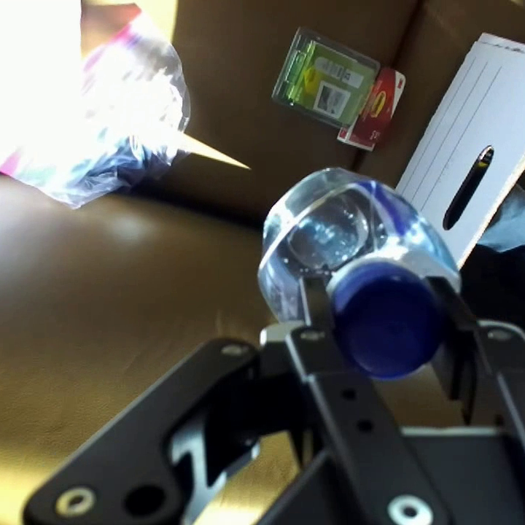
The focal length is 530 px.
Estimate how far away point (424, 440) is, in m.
0.096
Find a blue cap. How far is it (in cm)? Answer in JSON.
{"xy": [387, 324], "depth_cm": 15.0}
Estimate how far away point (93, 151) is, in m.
0.642
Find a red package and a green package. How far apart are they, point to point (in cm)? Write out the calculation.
Red package: pixel (383, 102), depth ≈ 74.7 cm
Green package: pixel (332, 76), depth ≈ 71.2 cm
Difference across the image ≈ 7.8 cm
Depth difference = 74.7 - 71.2 = 3.5 cm
Total distance = √(difference across the image² + depth difference²) = √(7.8² + 3.5²) = 8.5 cm
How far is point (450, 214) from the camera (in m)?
0.628
